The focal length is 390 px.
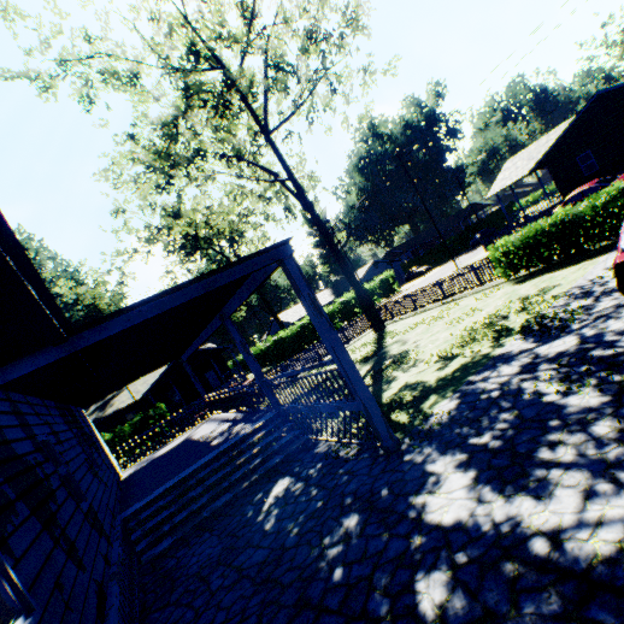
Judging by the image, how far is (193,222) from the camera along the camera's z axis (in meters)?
50.2

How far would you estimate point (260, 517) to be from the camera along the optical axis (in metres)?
7.57

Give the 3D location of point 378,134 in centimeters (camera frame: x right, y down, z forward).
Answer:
(1388, -3589, 8089)

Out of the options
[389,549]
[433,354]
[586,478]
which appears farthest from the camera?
[433,354]

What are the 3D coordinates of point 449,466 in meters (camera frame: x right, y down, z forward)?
(2.11, 2.37, 5.62)

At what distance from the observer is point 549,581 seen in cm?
310

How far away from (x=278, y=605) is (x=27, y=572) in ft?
9.41

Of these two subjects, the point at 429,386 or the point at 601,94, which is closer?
the point at 429,386

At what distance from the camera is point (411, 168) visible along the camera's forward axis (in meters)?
73.7

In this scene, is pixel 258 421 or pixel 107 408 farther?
pixel 107 408

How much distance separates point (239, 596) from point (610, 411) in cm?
578

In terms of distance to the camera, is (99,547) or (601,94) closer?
(99,547)

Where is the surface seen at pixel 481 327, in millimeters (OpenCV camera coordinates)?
(5419, 518, 12025)

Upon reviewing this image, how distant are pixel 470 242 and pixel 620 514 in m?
55.1

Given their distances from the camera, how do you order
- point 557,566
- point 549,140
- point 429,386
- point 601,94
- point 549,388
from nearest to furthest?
point 557,566, point 549,388, point 429,386, point 601,94, point 549,140

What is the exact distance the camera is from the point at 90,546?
5867 millimetres

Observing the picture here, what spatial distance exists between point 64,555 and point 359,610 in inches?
140

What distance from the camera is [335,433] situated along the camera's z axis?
917 cm

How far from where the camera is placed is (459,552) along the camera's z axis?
13.0 ft

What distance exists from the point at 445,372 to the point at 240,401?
27.4ft

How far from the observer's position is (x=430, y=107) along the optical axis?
76.6 metres

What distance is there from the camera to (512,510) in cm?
411

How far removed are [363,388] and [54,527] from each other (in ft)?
16.4
